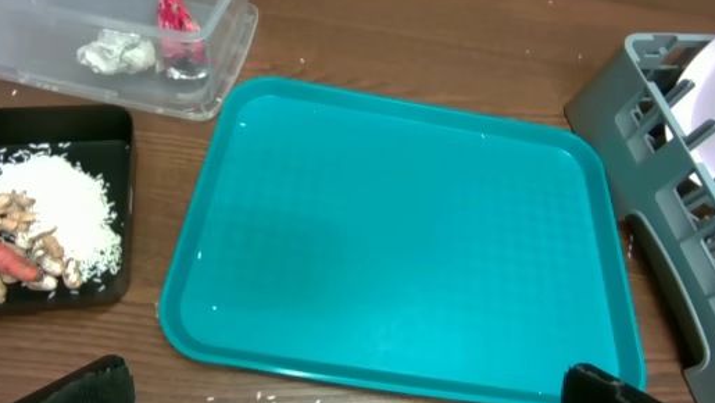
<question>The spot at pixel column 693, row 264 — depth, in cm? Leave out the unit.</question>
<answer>39.8</answer>
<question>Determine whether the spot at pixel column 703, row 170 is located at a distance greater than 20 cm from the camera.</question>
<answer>Yes.</answer>
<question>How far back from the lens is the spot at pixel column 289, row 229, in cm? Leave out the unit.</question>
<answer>41.6</answer>
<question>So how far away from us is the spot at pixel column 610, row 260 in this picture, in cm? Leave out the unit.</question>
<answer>44.2</answer>
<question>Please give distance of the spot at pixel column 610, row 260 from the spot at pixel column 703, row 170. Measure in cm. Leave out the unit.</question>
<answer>11.1</answer>
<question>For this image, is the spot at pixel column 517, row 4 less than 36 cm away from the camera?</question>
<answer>No.</answer>
